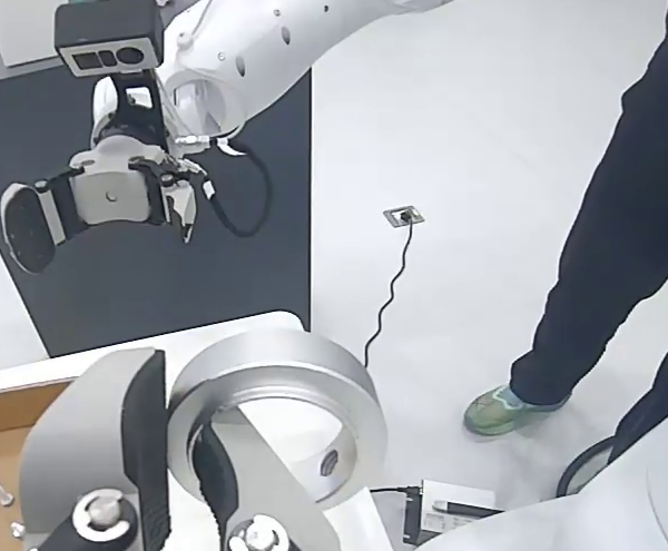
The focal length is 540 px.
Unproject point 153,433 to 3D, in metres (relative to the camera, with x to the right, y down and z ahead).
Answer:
(-0.038, 0.033, 0.108)

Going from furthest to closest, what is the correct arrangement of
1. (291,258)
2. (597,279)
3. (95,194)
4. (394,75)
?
(394,75), (291,258), (597,279), (95,194)

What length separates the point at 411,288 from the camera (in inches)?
77.59

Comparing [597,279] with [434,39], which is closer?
[597,279]

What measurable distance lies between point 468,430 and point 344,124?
202.3cm

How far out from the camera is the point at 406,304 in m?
1.903

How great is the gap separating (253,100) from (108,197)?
0.201m

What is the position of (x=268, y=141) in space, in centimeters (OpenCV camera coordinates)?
(-14.1, -28.2, 122.8)

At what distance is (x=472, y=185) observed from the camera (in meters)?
2.550

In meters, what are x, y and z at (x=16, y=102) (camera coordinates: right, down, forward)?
(-0.595, -0.345, 0.986)

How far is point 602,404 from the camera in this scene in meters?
1.576

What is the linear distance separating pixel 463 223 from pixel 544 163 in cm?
62.3

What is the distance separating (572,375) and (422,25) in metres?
3.685

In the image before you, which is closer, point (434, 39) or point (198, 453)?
point (198, 453)

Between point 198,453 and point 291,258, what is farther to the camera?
point 291,258

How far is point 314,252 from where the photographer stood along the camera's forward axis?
2145mm

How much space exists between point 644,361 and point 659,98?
97.8 centimetres

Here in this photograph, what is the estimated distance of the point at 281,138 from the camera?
1.232 meters

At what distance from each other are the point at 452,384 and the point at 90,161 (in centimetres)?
138.0

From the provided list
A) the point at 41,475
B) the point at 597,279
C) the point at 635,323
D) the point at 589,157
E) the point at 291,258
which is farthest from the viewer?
the point at 589,157

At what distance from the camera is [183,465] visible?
12.0cm

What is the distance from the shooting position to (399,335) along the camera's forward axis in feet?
5.835

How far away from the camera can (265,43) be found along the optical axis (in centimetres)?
52.3
